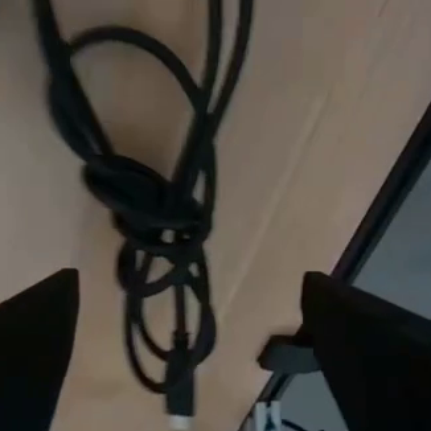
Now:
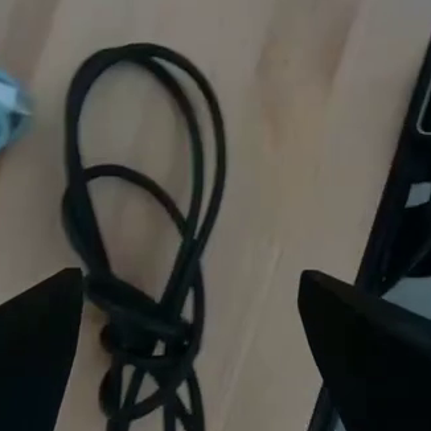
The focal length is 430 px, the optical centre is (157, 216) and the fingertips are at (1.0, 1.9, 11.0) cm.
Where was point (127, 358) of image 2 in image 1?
[137, 244]
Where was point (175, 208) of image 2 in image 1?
[186, 74]
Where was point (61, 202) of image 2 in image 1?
[45, 89]
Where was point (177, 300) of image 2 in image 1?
[187, 183]
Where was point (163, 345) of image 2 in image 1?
[171, 232]
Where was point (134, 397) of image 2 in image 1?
[145, 276]
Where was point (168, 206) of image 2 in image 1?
[177, 73]
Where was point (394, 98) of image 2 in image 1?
out of view
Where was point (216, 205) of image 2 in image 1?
[235, 73]
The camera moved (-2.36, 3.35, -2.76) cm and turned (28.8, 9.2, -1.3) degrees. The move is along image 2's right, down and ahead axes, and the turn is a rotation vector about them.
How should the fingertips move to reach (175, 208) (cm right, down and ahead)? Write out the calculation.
Same point in image 1: (186, 74)
Lens distortion: small
With the camera's turn undone = (186, 74) rotated by (-28.8, -9.2, 1.3) degrees = (116, 296)
Shift in y = 296 − 208 = 88 px
Pixels from centre = 296 − 216 = 80 px
Depth = (focal length × move down − pixels from centre × move ahead) / shift = (430 × 3.35 − 80 × (-2.76)) / 88 = (1440.5 − (-220.8)) / 88 = 1661.3 / 88 = 18.9 cm
Right of the camera = (x − centre x) × depth / focal length = (175 − 157) × 18.9 / 430 = 0.8 cm
Down from the camera = (y − centre y) × depth / focal length = (208 − 216) × 18.9 / 430 = -0.4 cm
From the fingertips = (right, down, depth) − fingertips = (0.8, -0.4, 18.9) − (1.0, 1.9, 11.0) = (-0.2, -2.3, 7.9) cm
Between the fingers? no
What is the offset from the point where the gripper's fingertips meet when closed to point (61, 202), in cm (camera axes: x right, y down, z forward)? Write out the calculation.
Same point in image 1: (45, 89)
Lens distortion: small
With the camera's turn undone = (45, 89) rotated by (-28.8, -9.2, 1.3) degrees = (-30, 306)
Shift in y = 306 − 202 = 104 px
Pixels from centre = 306 − 216 = 90 px
Depth = (focal length × move down − pixels from centre × move ahead) / shift = (430 × 3.35 − 90 × (-2.76)) / 104 = (1440.5 − (-248.4)) / 104 = 1688.9 / 104 = 16.2 cm
Right of the camera = (x − centre x) × depth / focal length = (61 − 157) × 16.2 / 430 = -3.6 cm
Down from the camera = (y − centre y) × depth / focal length = (202 − 216) × 16.2 / 430 = -0.5 cm
From the fingertips = (right, down, depth) − fingertips = (-3.6, -0.5, 16.2) − (1.0, 1.9, 11.0) = (-4.6, -2.4, 5.2) cm
Between the fingers? no
